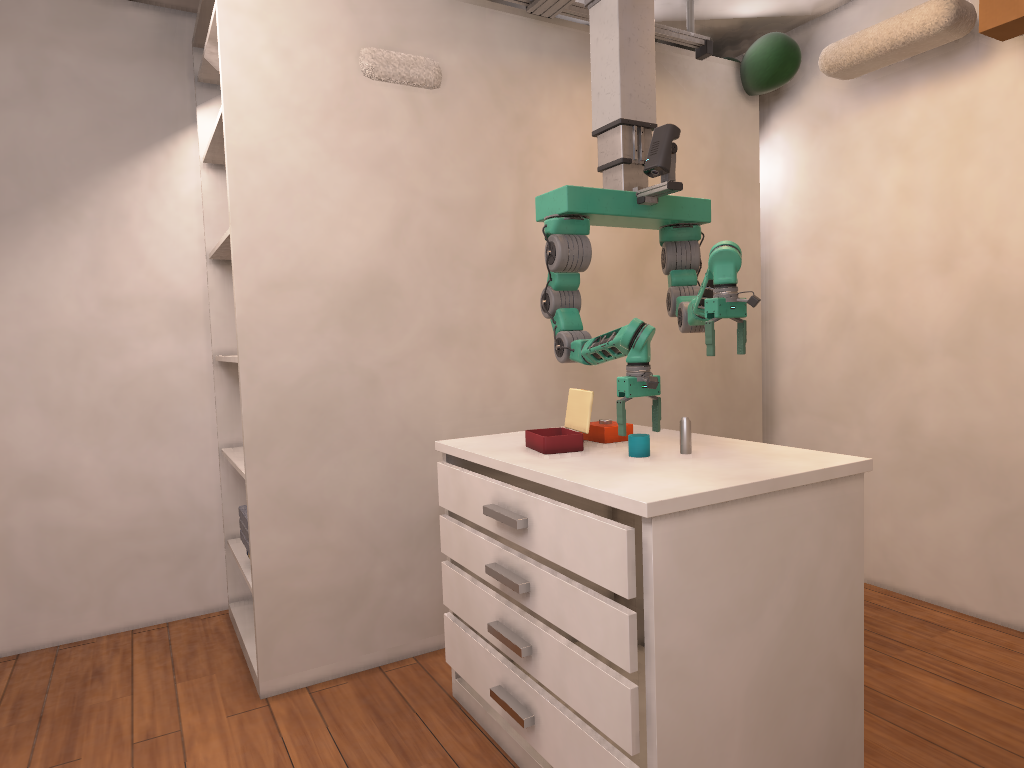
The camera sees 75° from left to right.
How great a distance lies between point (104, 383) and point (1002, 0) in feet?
11.746

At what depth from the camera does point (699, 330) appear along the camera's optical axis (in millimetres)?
2108

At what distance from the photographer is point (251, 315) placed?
2.162 meters

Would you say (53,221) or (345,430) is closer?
(345,430)

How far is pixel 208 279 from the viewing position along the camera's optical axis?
9.278ft

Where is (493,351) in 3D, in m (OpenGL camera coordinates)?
(-0.072, 0.127, -2.605)

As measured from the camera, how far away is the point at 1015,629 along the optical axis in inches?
99.92

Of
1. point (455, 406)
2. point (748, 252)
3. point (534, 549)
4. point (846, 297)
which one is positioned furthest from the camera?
point (748, 252)

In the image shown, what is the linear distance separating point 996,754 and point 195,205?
338.1 centimetres

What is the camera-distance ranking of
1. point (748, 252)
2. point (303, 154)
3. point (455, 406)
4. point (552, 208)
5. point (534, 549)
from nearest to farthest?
point (534, 549)
point (552, 208)
point (303, 154)
point (455, 406)
point (748, 252)

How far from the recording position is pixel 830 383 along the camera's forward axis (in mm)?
3147

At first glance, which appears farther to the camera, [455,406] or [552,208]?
[455,406]

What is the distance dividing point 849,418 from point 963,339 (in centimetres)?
59.8

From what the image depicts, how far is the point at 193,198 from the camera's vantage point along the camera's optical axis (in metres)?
2.872

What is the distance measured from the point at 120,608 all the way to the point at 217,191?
1.799 m

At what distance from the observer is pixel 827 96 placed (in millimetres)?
3068

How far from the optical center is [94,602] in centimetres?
275.3

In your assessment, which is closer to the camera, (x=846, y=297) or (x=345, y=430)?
(x=345, y=430)

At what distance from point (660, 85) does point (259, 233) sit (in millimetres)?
1875

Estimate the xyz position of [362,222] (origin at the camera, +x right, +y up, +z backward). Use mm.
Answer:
(-521, 563, -2329)

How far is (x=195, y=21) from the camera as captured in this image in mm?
2849

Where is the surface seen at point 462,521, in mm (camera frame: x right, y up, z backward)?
(-160, -446, -2167)

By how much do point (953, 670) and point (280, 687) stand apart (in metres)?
2.273
